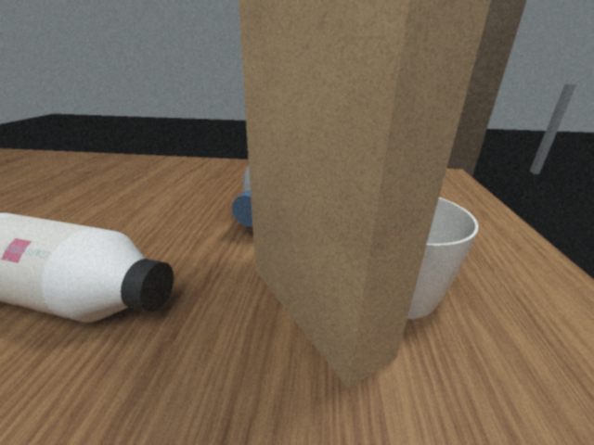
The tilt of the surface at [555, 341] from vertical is 90 deg.
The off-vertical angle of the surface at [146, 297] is 0 deg.
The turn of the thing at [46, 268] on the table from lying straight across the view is 15 deg.
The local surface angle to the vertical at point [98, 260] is 52 deg.
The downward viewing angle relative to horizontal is 29 deg.
